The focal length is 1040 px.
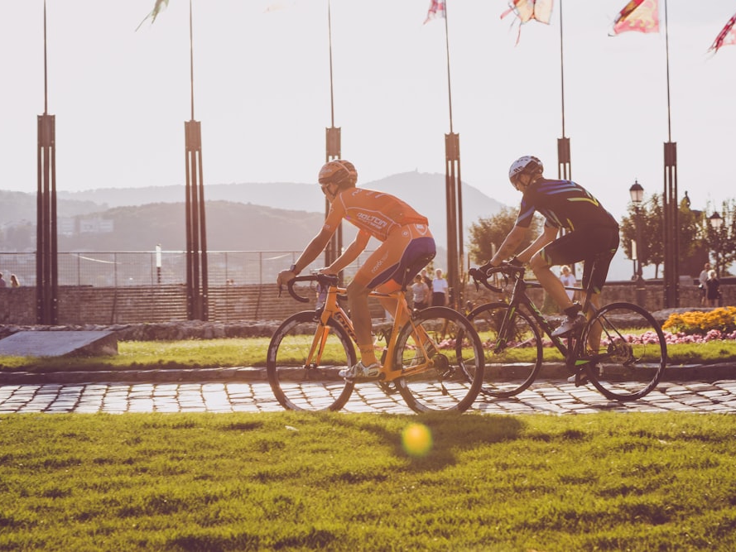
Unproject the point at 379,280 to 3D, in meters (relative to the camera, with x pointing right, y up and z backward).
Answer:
(0.08, -0.03, -6.91)

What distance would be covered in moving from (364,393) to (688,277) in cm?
4499

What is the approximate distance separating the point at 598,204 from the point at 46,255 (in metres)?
20.1

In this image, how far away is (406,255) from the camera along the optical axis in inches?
272

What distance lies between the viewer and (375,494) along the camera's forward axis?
4668mm

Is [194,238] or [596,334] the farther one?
[194,238]

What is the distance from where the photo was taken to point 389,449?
219 inches

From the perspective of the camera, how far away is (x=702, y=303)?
3355 centimetres

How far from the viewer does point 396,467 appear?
516 centimetres

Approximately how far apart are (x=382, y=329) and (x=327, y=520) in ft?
9.85

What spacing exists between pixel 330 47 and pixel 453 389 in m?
21.1

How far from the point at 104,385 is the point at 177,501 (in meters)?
6.90

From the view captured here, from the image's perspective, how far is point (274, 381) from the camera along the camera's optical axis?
763 centimetres

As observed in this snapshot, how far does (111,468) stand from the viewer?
5.31m

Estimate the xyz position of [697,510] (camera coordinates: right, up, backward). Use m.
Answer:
(1.36, -0.97, -4.26)

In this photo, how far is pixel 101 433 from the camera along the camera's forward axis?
6.31 metres

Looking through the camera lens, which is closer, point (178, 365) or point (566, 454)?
point (566, 454)

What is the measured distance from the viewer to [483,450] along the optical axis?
17.7ft

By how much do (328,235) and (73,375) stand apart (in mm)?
5682

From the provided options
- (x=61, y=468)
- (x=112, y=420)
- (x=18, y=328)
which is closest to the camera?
(x=61, y=468)

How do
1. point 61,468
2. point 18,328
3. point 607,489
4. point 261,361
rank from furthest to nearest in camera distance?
point 18,328
point 261,361
point 61,468
point 607,489

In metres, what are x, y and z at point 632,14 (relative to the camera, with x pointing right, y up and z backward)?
(6.23, 6.15, -24.28)

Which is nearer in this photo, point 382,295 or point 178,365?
point 382,295
